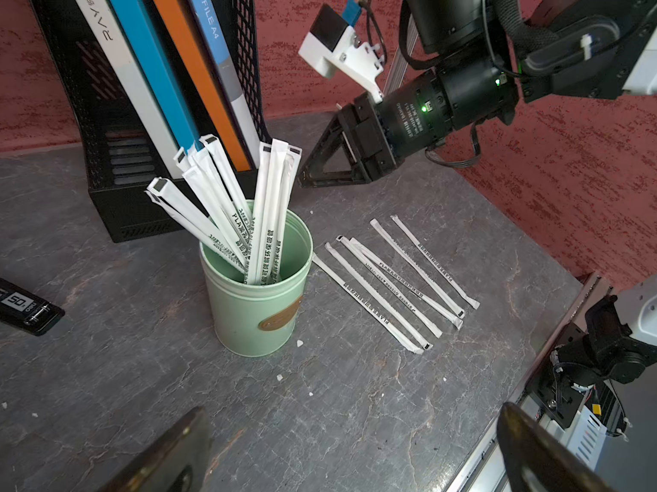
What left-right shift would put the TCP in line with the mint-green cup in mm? 96 mm left
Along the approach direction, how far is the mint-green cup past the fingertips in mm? 165 mm
